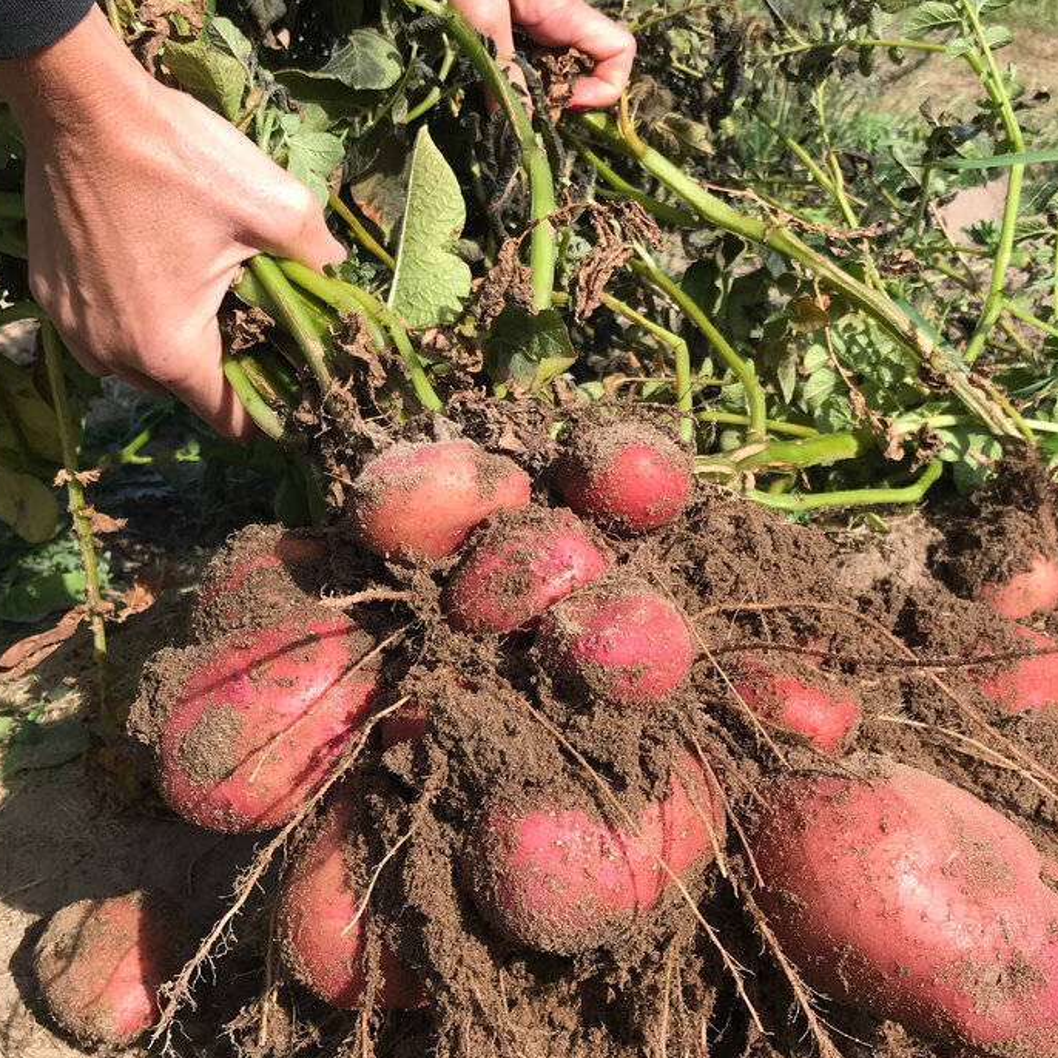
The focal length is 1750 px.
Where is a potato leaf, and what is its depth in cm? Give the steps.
Location: (429, 242)
Edge pixels: (426, 327), (427, 128)
Size in the image = √((427 - 426)² + (327 - 128)²) = 199 px
True size ≈ 6.9 cm
Depth = focal length · true size / size in the image = 1750 · 6.9 / 199 = 60.7 cm
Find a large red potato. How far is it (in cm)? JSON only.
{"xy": [935, 910], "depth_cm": 50.1}
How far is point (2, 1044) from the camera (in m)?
0.580
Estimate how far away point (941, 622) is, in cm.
58.4
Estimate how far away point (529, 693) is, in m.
0.518
